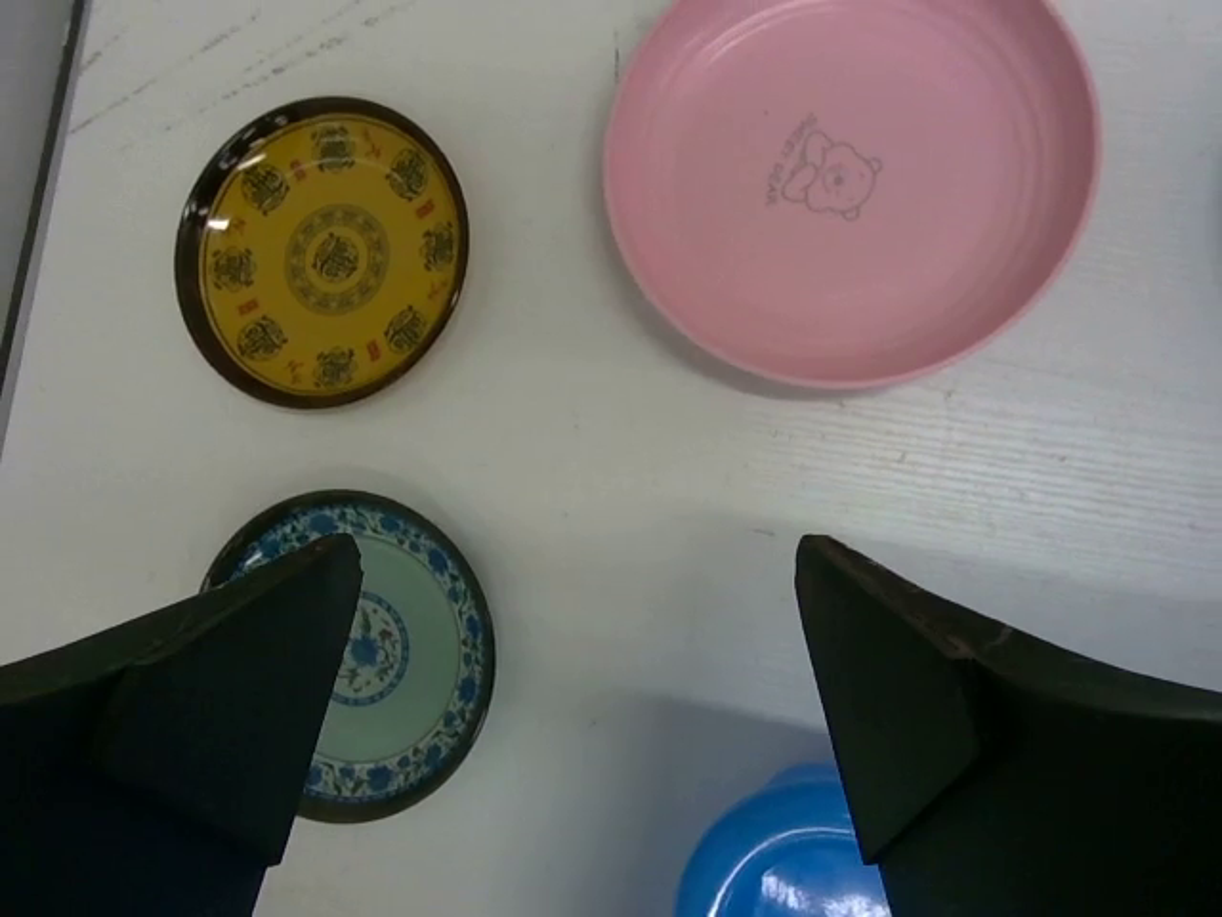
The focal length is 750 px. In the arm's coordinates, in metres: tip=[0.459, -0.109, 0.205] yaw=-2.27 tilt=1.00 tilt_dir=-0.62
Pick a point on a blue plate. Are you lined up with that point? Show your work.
Blue plate: pixel (778, 858)
Going straight down, the gripper lands at: (660, 547)
Gap right in the picture ~ 0.040 m
Gap up in the picture ~ -0.085 m
Picture right, in the arm's axes = (cos(yaw), sin(yaw)) = (cos(-2.27), sin(-2.27)) = (-0.644, -0.765)
Picture up, in the arm's axes = (-sin(yaw), cos(yaw)) = (0.765, -0.644)
Move = gap right * picture right + gap up * picture up = 0.040 * (-0.644, -0.765) + (-0.085) * (0.765, -0.644) = (-0.091, 0.024) m
Goal = tip + move = (0.459, -0.109) + (-0.091, 0.024) = (0.368, -0.085) m
Distance to move = sqrt((-0.091)**2 + 0.024**2) = 0.094 m
Lined up (within 0.02 m)? 0.094 >= 0.02, so no
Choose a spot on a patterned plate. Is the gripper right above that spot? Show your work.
Patterned plate: pixel (319, 256)
Going straight down, the gripper lands at: (660, 547)
Gap right in the picture ~ -0.164 m
Gap up in the picture ~ 0.143 m
Picture right, in the arm's axes = (cos(yaw), sin(yaw)) = (cos(-2.27), sin(-2.27)) = (-0.644, -0.765)
Picture up, in the arm's axes = (-sin(yaw), cos(yaw)) = (0.765, -0.644)
Move = gap right * picture right + gap up * picture up = -0.164 * (-0.644, -0.765) + 0.143 * (0.765, -0.644) = (0.215, 0.033) m
Goal = tip + move = (0.459, -0.109) + (0.215, 0.033) = (0.674, -0.076) m
Distance to move = sqrt(0.215**2 + 0.033**2) = 0.218 m
Lined up (within 0.02 m)? 0.218 >= 0.02, so no
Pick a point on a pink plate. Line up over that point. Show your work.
Pink plate: pixel (850, 182)
Going straight down, the gripper lands at: (660, 547)
Gap right in the picture ~ 0.089 m
Gap up in the picture ~ 0.161 m
Picture right, in the arm's axes = (cos(yaw), sin(yaw)) = (cos(-2.27), sin(-2.27)) = (-0.644, -0.765)
Picture up, in the arm's axes = (-sin(yaw), cos(yaw)) = (0.765, -0.644)
Move = gap right * picture right + gap up * picture up = 0.089 * (-0.644, -0.765) + 0.161 * (0.765, -0.644) = (0.066, -0.172) m
Goal = tip + move = (0.459, -0.109) + (0.066, -0.172) = (0.525, -0.281) m
Distance to move = sqrt(0.066**2 + (-0.172)**2) = 0.184 m
Lined up to begin with (within 0.02 m)? 0.184 >= 0.02, so no
